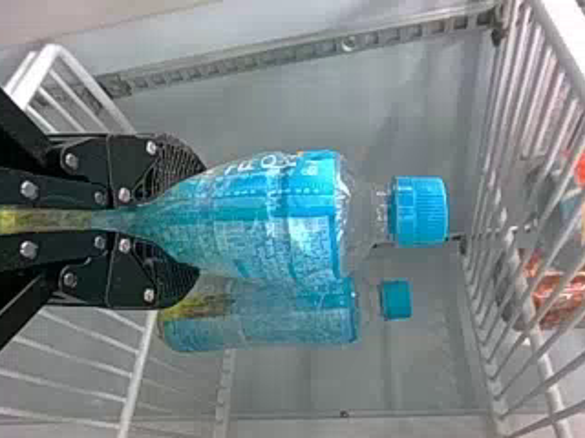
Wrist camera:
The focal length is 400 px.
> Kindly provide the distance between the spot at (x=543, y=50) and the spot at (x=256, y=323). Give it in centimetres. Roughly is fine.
The spot at (x=256, y=323) lies at a distance from the spot at (x=543, y=50) of about 25 centimetres.
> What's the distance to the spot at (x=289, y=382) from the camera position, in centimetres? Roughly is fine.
From where the picture was taken, the spot at (x=289, y=382) is about 46 centimetres away.
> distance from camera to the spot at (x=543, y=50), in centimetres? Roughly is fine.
Relative to the camera, the spot at (x=543, y=50) sits at a depth of 17 centimetres.
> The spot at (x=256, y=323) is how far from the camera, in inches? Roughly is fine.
From where the picture was taken, the spot at (x=256, y=323) is about 12 inches away.
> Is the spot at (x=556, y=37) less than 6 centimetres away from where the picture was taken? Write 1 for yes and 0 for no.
0
